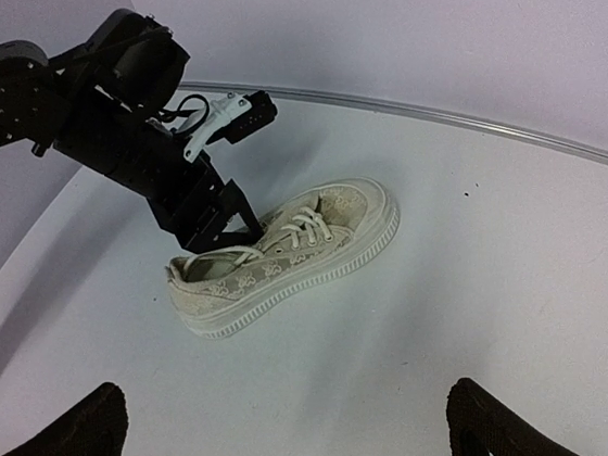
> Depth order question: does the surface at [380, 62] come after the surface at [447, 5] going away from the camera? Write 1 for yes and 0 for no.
1
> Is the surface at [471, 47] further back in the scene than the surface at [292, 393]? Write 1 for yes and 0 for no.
1
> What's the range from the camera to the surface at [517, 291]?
about 32.8 cm
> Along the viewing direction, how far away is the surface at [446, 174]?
about 43.2 cm
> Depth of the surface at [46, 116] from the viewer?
about 20.5 cm
